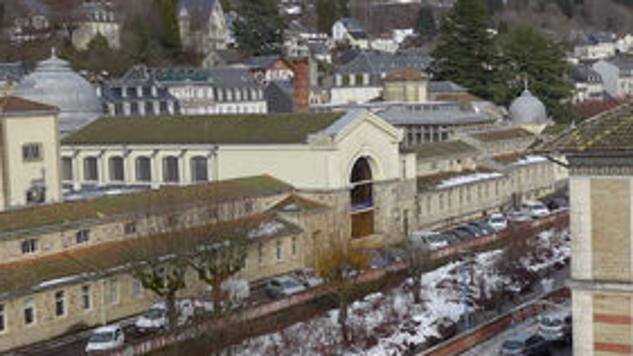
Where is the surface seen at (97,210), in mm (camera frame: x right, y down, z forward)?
(-11708, 1787, 58986)

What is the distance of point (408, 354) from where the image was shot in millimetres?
46952

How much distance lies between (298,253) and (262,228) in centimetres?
420

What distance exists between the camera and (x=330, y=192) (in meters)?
69.9

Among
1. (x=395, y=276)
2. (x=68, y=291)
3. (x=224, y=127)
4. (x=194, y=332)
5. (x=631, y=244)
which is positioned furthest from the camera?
(x=224, y=127)

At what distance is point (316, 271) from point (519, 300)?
1312 cm

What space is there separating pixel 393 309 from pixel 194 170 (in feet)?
88.0

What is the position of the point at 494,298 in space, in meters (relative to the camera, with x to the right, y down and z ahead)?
(9.59, 6.56, 54.54)

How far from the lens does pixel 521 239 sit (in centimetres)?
6411

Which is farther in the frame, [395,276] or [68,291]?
[395,276]

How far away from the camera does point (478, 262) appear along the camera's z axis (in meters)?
61.6

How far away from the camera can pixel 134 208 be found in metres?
60.6

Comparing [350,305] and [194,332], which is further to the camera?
[350,305]

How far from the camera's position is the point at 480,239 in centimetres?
7267

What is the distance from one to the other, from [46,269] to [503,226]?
3654 cm

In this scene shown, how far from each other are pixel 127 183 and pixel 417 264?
30.8 metres

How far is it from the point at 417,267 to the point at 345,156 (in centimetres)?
1692

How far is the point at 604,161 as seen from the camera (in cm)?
2956

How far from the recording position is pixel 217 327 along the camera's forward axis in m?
41.9

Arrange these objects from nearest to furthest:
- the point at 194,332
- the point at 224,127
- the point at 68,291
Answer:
the point at 194,332 < the point at 68,291 < the point at 224,127

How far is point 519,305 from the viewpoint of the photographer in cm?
5537

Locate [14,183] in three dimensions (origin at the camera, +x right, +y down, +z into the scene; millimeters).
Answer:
(-17975, 333, 66322)

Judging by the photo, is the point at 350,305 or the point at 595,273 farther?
the point at 350,305
